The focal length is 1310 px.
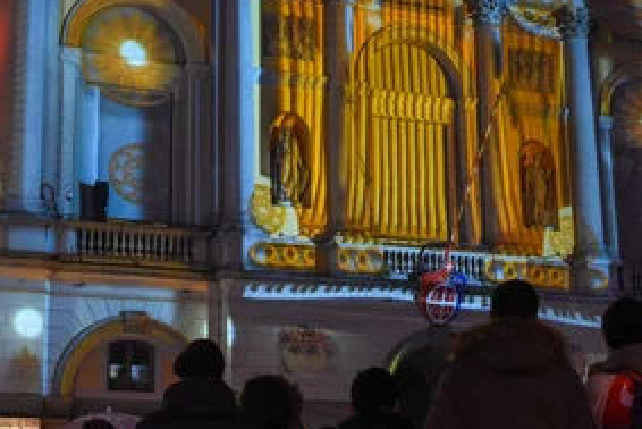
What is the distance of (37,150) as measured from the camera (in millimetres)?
23611

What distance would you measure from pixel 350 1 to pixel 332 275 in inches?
222

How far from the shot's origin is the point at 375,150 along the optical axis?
26.2 meters

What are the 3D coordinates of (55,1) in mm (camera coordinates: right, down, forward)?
(-4936, -3970, 24394)

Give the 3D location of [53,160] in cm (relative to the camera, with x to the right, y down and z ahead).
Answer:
(-486, -99, 2387)

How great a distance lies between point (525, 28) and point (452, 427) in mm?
22728

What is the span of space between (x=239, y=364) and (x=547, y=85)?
9.20m

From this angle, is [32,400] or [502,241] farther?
[502,241]

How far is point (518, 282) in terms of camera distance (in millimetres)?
6273

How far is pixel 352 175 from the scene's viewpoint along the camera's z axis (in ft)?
84.2

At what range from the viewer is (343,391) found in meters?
24.6

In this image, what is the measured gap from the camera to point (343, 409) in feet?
80.0

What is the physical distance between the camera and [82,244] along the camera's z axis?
2370cm

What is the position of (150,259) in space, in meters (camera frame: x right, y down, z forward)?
(-3.10, 0.83, 23.98)

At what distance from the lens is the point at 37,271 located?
23.0 m

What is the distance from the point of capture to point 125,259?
23.7 metres

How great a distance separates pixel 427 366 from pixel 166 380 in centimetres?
521

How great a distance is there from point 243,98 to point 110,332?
502cm

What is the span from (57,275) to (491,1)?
35.1ft
